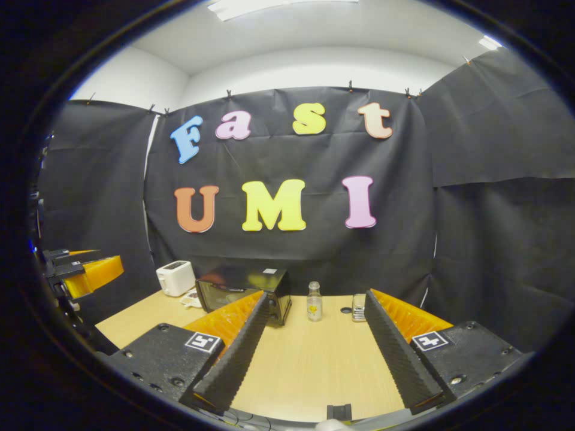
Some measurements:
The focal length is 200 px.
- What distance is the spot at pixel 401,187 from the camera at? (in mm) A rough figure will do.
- 916 millimetres
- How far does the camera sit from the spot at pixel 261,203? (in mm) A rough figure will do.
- 1056 millimetres
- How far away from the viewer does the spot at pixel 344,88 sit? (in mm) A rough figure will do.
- 1009 millimetres
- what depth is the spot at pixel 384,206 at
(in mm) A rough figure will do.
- 935 millimetres
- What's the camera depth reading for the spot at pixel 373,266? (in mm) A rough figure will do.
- 927 millimetres
